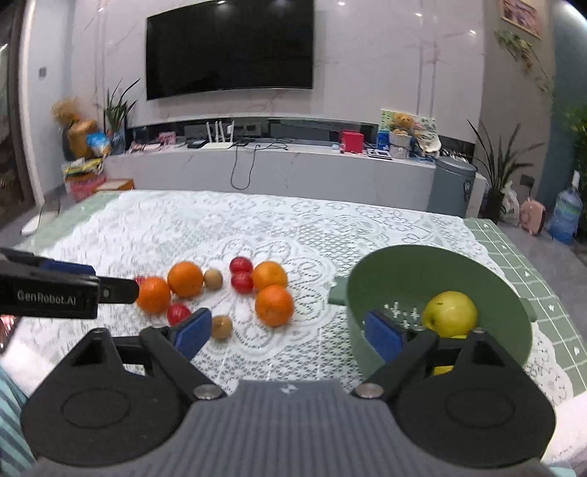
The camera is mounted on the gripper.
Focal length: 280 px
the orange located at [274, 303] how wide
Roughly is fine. 4cm.
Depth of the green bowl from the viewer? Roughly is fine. 30cm.
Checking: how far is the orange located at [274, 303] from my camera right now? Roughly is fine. 28cm.
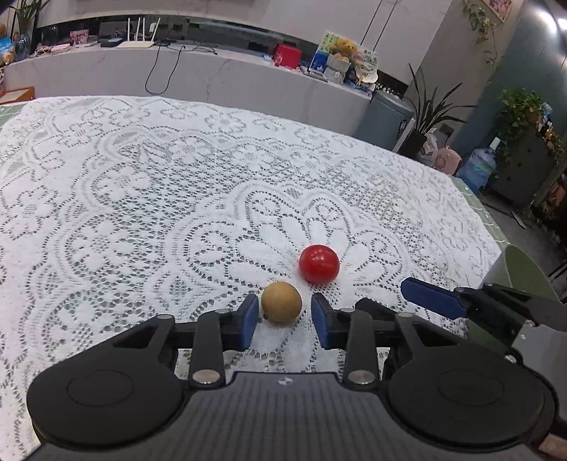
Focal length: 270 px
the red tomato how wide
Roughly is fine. 3cm.
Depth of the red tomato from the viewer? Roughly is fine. 19cm.
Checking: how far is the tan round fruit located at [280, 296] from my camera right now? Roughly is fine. 16cm.
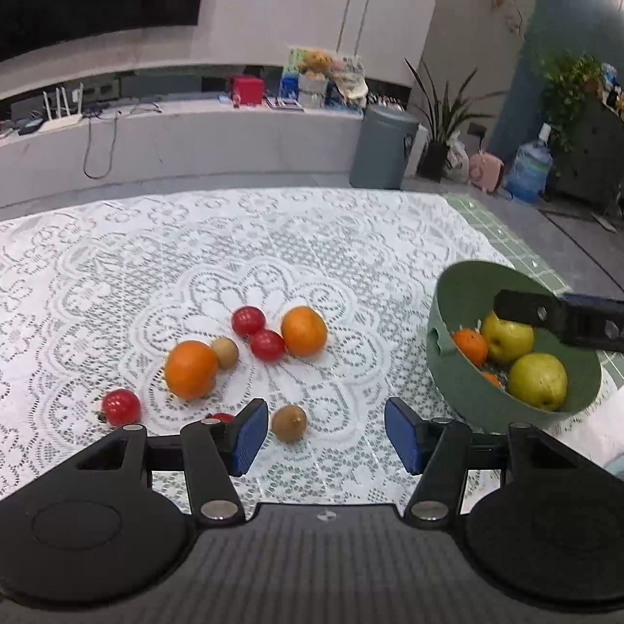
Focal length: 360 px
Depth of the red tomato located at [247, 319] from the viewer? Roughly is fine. 32cm.
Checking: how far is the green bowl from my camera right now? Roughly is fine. 36cm.
